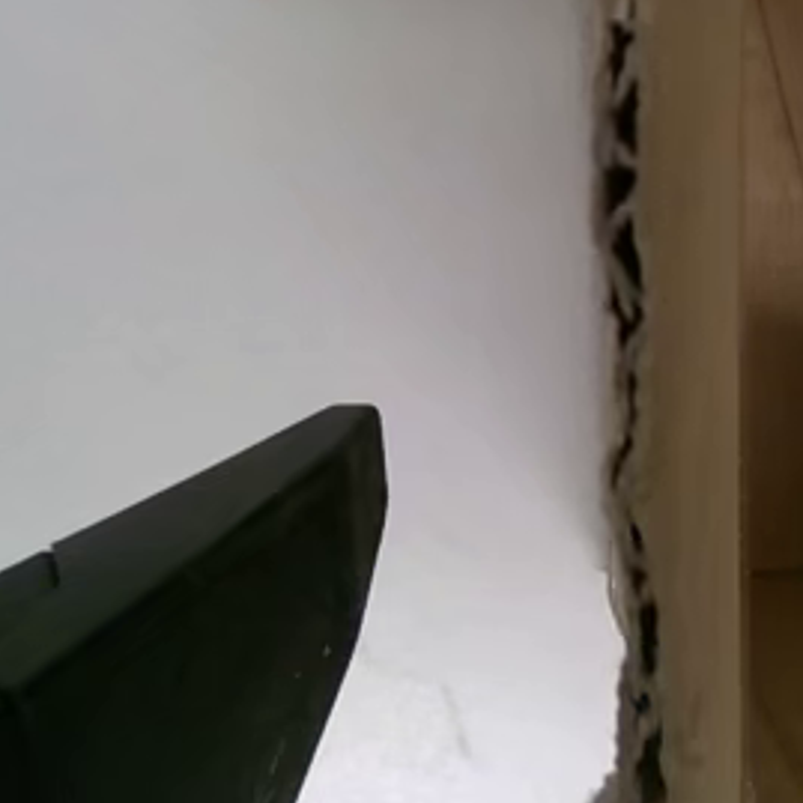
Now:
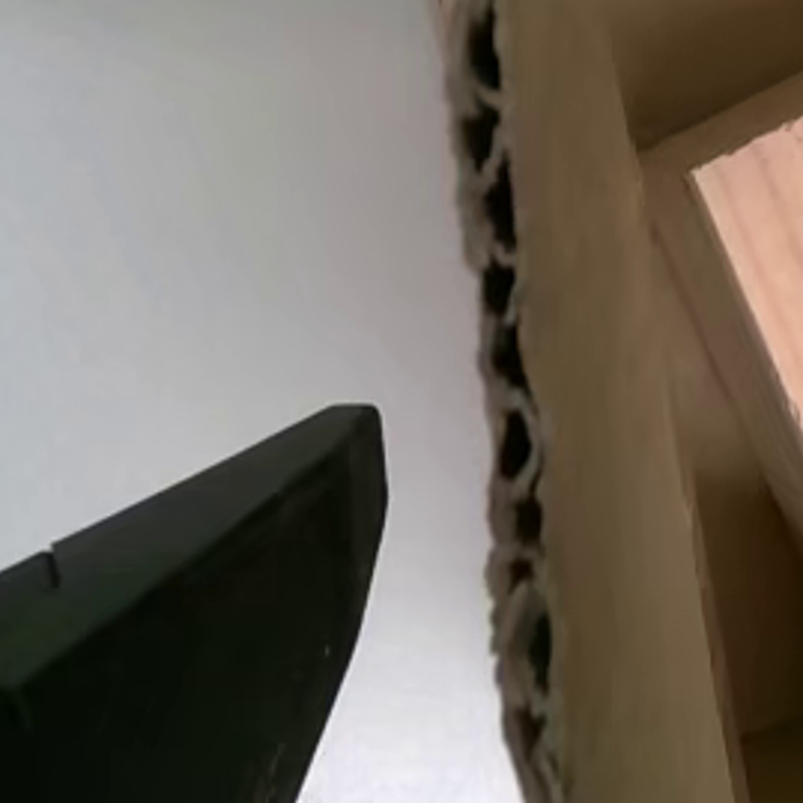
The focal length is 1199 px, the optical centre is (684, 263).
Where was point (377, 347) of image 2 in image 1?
[477, 104]
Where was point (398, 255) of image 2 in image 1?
[512, 18]
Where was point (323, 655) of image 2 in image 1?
on the gripper
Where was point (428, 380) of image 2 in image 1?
[519, 146]
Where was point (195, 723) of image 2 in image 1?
on the gripper
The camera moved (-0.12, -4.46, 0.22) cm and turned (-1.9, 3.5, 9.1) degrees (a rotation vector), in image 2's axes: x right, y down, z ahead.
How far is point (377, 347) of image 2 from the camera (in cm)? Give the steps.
Same point in image 1: (477, 104)
Lens distortion: small
Corrected for the turn = (477, 104) rotated by (1.9, -3.5, -9.1) degrees = (374, 102)
Parallax in y = 102 - 347 = -245 px
Pixels from centre = 102 - 263 = -161 px
Depth = (focal length × move down - pixels from centre × move ahead) / parallax = (1199 × (-4.46) - (-161) × 0.22) / (-245) = (-5347.54 - (-35.42)) / (-245) = -5312.12 / (-245) = 21.7 cm
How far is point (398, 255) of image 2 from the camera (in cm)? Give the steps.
Same point in image 1: (512, 18)
Lens distortion: small
Corrected for the turn = (512, 18) rotated by (1.9, -3.5, -9.1) degrees = (395, 10)
Parallax in y = 10 - 255 = -245 px
Pixels from centre = 10 - 263 = -253 px
Depth = (focal length × move down - pixels from centre × move ahead) / parallax = (1199 × (-4.46) - (-253) × 0.22) / (-245) = (-5347.54 - (-55.66)) / (-245) = -5291.88 / (-245) = 21.6 cm
